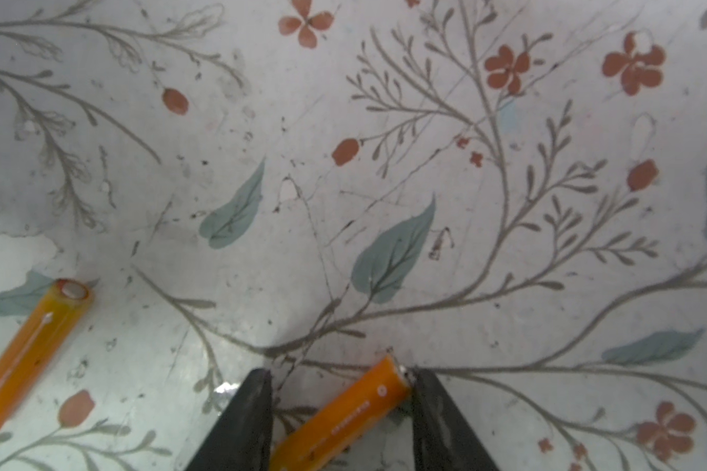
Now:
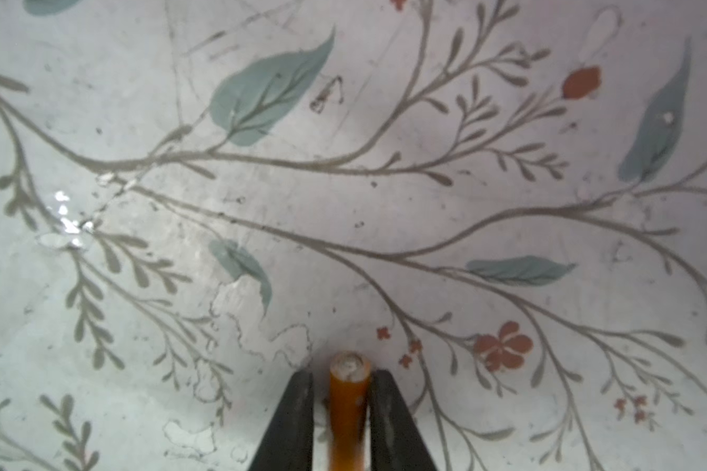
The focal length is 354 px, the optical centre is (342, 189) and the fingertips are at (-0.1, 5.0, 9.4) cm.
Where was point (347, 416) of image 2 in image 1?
out of view
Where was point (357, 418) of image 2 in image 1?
out of view
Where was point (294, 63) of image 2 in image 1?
[409, 227]
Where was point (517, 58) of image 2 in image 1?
[582, 173]
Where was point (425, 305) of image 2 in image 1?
[575, 406]
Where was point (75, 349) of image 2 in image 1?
out of view
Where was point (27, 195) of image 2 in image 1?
[219, 392]
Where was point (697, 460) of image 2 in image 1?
out of view
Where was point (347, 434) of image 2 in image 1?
out of view
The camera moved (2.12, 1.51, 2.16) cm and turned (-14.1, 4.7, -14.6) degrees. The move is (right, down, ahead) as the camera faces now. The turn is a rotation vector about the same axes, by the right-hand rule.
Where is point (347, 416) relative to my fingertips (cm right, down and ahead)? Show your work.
In image 1: out of view, so can't triangulate
Depth by eye ≈ 9.1 cm
Right of the camera ≈ 0.1 cm
Down from the camera ≈ 5.5 cm
Offset = (right, down, depth) - fingertips = (0.1, 5.5, 9.1) - (-0.1, 5.0, 9.4) = (0.2, 0.5, -0.3) cm
Between the fingers? yes
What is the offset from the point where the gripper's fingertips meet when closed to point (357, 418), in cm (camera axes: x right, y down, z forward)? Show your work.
In image 1: out of view, so can't triangulate
Depth by eye ≈ 9.1 cm
Right of the camera ≈ 0.4 cm
Down from the camera ≈ 5.6 cm
Offset = (right, down, depth) - fingertips = (0.4, 5.6, 9.1) - (-0.1, 5.0, 9.4) = (0.5, 0.6, -0.3) cm
Between the fingers? yes
